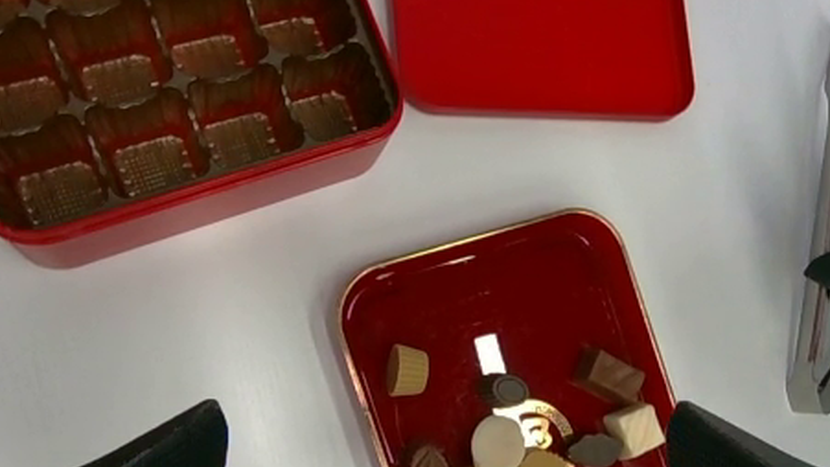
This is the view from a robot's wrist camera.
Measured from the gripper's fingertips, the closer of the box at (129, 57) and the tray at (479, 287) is the tray.
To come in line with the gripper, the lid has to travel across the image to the left.
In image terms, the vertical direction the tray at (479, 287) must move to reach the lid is up.
